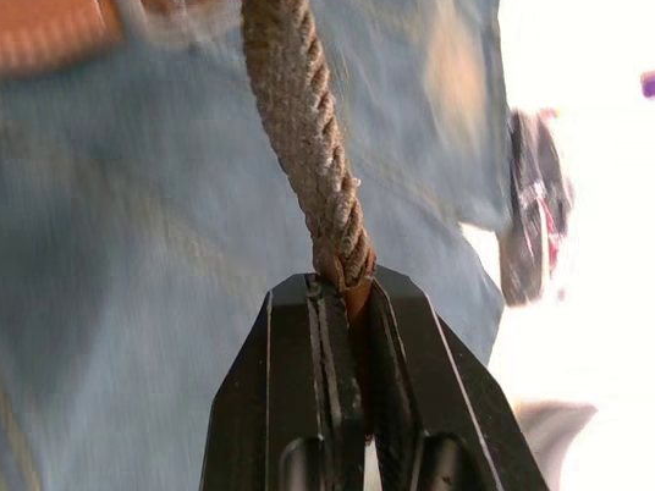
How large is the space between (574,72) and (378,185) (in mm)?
378

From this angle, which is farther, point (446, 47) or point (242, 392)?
point (446, 47)

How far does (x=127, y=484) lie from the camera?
0.459 feet

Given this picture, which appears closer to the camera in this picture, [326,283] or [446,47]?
[326,283]

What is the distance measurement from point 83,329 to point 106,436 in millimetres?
33

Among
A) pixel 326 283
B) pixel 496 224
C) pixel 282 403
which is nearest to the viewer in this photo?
pixel 282 403

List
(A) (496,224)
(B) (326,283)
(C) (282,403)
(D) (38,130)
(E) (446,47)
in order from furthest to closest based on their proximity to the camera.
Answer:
1. (A) (496,224)
2. (E) (446,47)
3. (D) (38,130)
4. (B) (326,283)
5. (C) (282,403)

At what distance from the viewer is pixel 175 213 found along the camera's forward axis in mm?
156

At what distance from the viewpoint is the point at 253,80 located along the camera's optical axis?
8.9cm

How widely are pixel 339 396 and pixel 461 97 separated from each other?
0.37 meters

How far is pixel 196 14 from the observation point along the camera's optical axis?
16.0 cm

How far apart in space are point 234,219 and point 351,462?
12.7cm

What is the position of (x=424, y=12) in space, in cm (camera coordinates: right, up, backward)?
(6.6, 15.9, -33.3)

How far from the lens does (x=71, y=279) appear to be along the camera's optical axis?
12.3cm

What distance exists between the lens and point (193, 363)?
6.40 inches

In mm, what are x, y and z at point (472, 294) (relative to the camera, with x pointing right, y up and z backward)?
(121, -41, -408)

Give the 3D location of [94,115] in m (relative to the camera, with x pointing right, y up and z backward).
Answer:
(-0.064, 0.036, -0.130)

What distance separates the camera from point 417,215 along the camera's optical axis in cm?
30.5

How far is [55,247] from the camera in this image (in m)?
0.12

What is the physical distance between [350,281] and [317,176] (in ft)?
0.06

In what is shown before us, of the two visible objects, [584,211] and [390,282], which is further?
[584,211]

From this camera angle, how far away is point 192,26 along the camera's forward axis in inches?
6.25

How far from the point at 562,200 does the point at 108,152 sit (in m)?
0.49
